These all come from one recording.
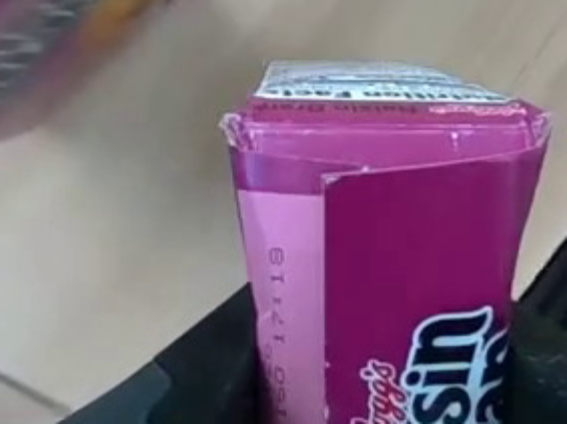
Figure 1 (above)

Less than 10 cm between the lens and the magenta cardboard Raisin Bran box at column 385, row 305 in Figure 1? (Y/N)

Y

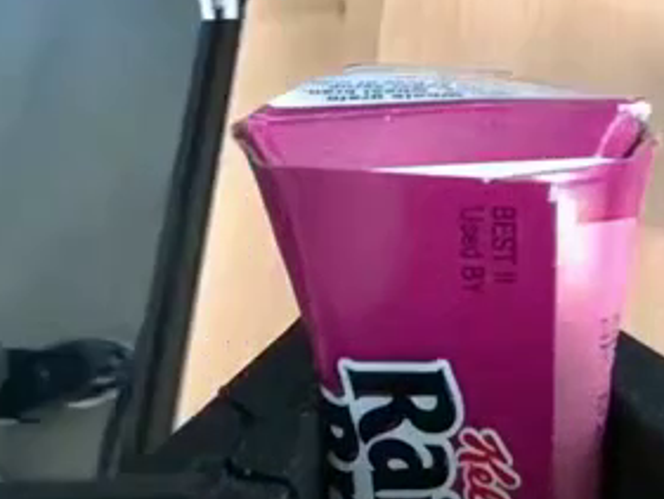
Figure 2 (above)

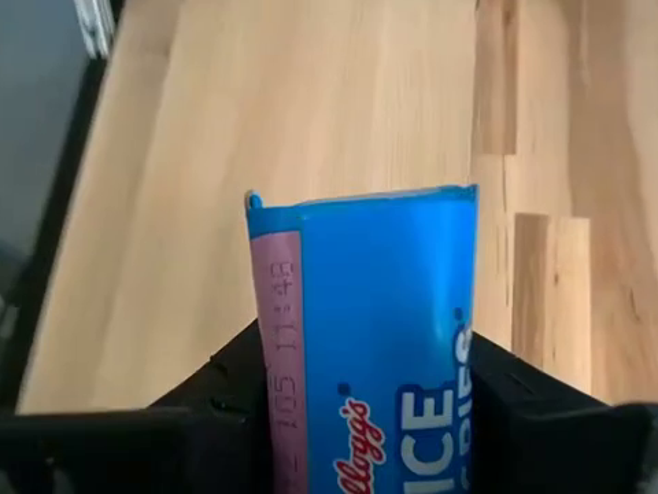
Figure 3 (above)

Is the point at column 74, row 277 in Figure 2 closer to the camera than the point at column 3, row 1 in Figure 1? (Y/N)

N

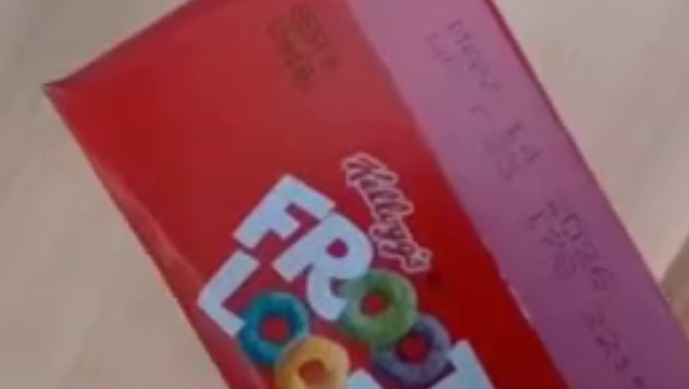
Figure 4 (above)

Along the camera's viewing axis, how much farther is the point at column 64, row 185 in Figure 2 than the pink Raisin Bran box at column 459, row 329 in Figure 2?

approx. 134.3 cm

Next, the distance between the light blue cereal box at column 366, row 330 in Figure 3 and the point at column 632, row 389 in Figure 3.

approx. 26.4 cm

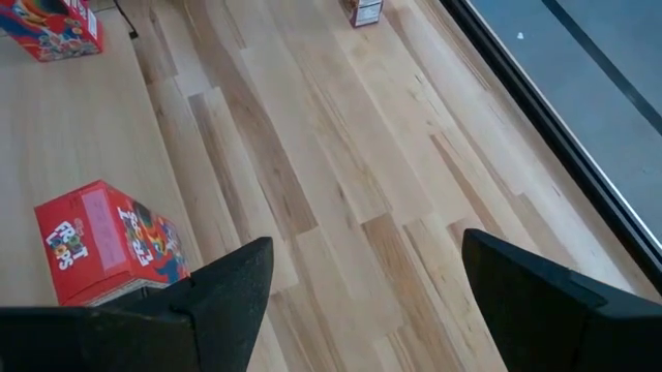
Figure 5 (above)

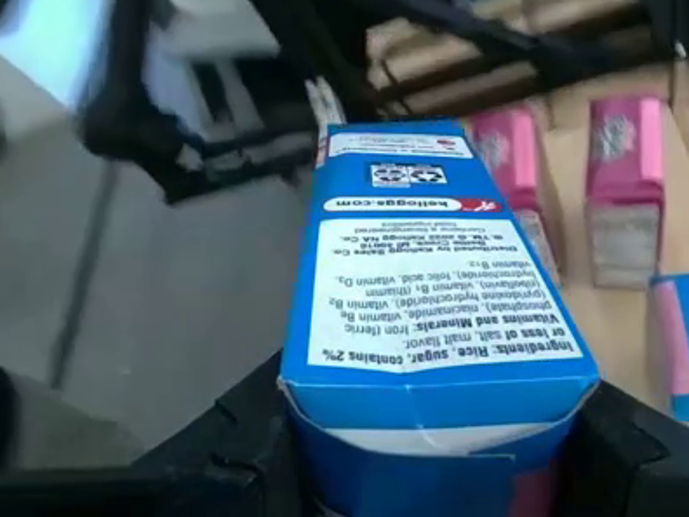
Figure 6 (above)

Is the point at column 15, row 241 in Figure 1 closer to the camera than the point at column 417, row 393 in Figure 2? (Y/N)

N

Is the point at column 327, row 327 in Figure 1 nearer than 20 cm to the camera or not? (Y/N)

Y

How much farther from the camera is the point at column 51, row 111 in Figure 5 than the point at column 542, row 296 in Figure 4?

30.1 cm

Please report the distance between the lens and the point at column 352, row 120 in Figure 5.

approx. 44.2 cm

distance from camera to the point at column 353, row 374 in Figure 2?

approx. 7.5 cm

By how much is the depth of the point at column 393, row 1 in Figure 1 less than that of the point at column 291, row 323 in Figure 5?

13.5 cm

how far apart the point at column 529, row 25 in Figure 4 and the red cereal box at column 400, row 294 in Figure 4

approx. 14.9 cm

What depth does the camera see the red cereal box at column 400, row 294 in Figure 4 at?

approx. 8.0 cm

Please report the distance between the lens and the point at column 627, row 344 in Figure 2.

approx. 8.6 cm

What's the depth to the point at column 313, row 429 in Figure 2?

approx. 7.5 cm

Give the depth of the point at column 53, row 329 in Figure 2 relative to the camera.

approx. 131.8 cm

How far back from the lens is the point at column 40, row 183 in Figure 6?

approx. 267.0 cm

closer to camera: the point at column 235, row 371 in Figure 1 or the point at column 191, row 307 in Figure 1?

the point at column 235, row 371 in Figure 1

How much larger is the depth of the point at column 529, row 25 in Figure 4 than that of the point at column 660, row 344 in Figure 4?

approx. 13.7 cm

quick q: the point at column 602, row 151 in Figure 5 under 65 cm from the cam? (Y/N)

N

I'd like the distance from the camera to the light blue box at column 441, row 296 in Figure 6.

approx. 8.6 cm

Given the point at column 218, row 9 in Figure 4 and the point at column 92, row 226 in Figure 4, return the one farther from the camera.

the point at column 92, row 226 in Figure 4

